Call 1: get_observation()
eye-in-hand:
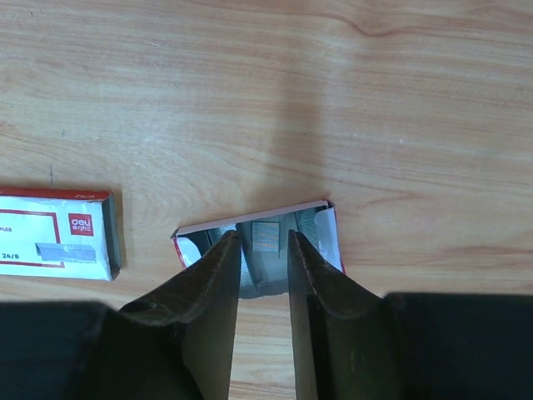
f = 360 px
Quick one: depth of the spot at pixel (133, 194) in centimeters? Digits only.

15.6

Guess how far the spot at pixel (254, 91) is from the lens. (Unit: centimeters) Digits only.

13.8

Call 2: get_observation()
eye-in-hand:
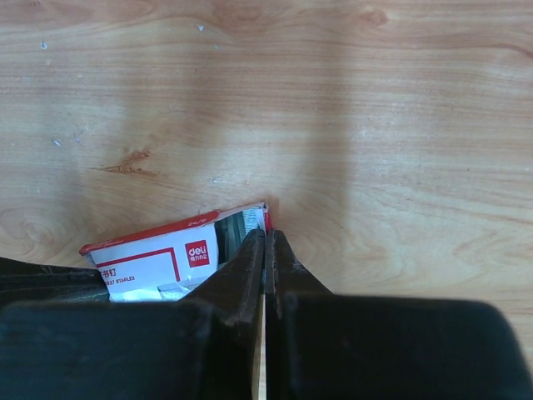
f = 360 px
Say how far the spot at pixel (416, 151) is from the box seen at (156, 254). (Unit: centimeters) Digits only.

11.3

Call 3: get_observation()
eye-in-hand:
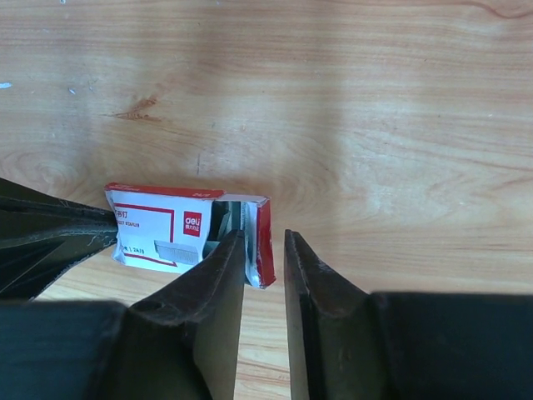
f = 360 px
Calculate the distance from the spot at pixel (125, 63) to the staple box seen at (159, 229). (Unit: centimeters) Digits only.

8.0

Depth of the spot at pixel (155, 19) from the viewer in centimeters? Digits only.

15.9

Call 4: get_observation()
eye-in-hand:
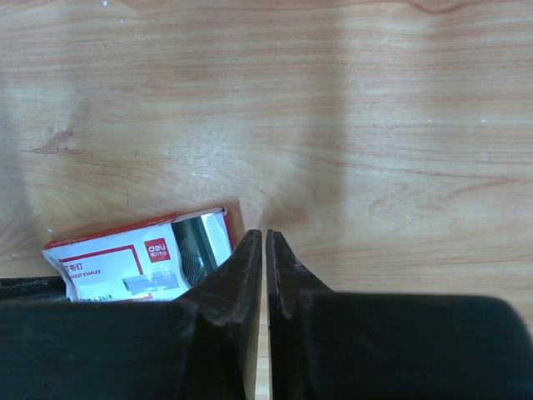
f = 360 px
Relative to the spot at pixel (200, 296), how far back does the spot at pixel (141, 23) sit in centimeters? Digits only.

5.7

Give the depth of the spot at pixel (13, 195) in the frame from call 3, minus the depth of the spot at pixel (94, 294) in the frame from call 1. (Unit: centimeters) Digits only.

-4.5

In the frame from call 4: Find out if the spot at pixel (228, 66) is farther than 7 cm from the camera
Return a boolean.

true

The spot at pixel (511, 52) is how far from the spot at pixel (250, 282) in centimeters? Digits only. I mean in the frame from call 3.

14.1

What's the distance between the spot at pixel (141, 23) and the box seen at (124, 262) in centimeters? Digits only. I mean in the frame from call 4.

9.9

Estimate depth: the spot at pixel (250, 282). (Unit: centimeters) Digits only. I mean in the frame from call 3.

15.5

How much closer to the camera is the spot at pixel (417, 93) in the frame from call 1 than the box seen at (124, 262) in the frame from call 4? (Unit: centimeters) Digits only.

2.1

